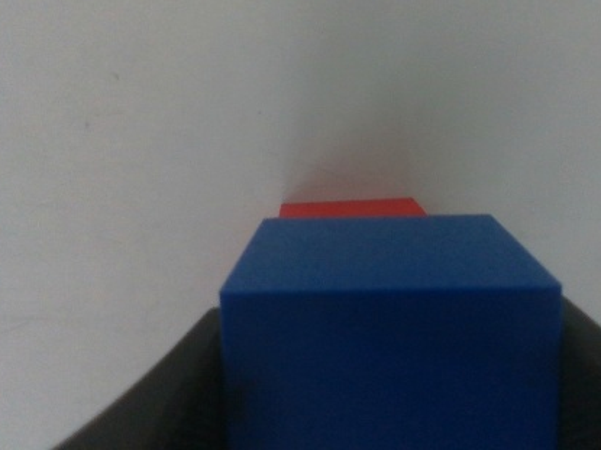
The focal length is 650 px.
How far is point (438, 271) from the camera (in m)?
0.109
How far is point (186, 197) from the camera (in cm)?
23.5
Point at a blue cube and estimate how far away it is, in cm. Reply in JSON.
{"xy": [393, 313], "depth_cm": 10.0}
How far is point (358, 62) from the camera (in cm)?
23.3
